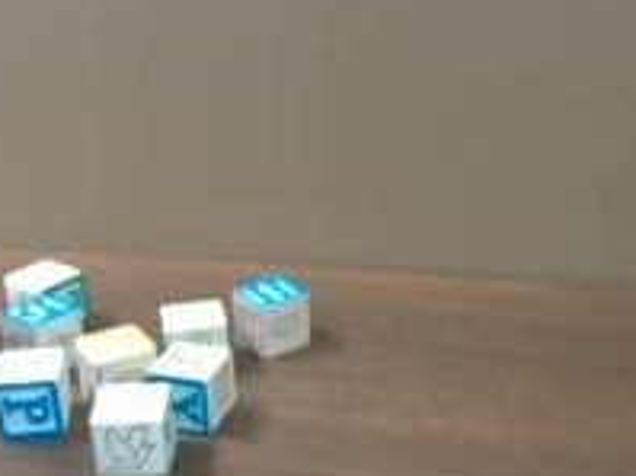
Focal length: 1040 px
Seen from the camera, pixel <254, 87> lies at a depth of 0.612 m.
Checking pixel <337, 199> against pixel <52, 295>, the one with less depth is pixel <52, 295>.
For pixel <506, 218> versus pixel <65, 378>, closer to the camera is pixel <65, 378>.
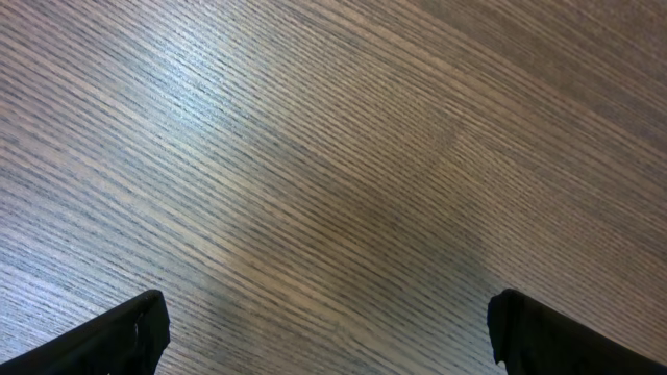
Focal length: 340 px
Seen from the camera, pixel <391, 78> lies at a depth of 0.135 m.
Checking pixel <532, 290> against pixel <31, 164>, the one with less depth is pixel <31, 164>.
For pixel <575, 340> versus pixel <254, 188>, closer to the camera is pixel <575, 340>.
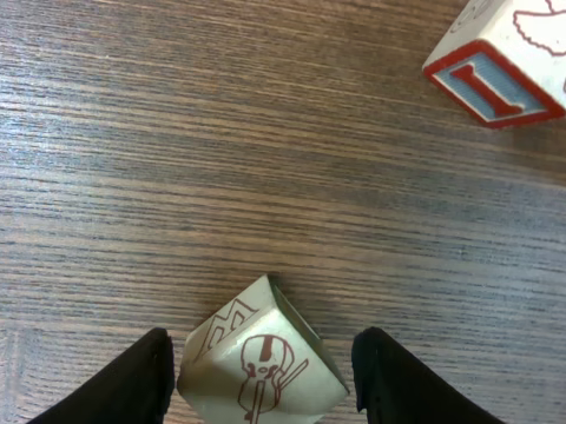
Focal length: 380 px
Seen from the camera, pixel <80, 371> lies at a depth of 0.114 m.
